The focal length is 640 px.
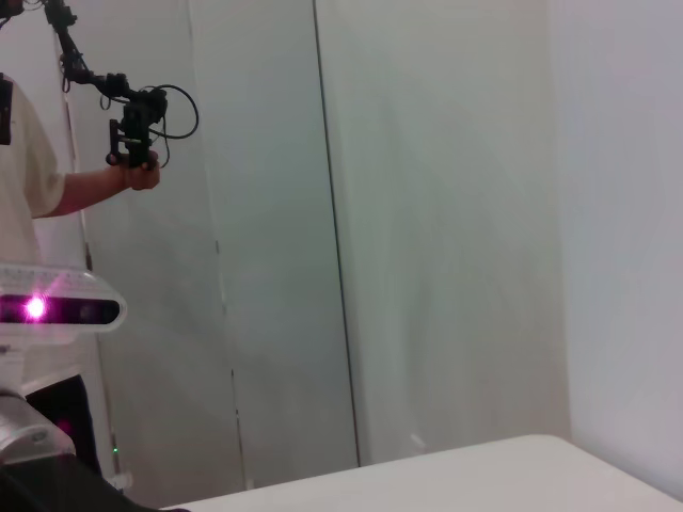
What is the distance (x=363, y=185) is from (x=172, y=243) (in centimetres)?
60.2

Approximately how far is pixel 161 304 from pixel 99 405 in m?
0.319

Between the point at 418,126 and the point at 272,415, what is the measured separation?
102.2 cm

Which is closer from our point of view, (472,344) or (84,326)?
(84,326)

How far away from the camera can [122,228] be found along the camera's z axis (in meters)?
1.812

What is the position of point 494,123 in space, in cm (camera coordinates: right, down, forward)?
(22.1, -20.4, 97.9)

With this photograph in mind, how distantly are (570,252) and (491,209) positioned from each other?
272mm

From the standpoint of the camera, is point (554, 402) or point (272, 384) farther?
point (272, 384)

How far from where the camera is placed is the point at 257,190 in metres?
1.884

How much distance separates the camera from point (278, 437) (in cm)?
189.4

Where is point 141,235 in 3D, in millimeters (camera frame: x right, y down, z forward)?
(-581, -65, 1821)

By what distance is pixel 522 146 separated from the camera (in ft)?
3.003

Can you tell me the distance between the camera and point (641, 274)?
0.639 m

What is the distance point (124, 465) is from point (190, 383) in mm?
287

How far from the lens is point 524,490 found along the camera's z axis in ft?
2.160

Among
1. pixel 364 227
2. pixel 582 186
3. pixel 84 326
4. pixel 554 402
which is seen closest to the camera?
pixel 84 326

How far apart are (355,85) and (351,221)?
35.1cm

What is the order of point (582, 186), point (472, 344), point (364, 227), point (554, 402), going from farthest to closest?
1. point (364, 227)
2. point (472, 344)
3. point (554, 402)
4. point (582, 186)

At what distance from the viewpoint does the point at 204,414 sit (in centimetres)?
186.1

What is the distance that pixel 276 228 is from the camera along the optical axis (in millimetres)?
1887

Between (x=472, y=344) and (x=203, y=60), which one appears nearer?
(x=472, y=344)

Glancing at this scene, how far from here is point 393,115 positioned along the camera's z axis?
1.384 meters

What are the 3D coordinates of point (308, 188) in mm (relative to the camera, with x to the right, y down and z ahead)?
(-117, -207, 1904)
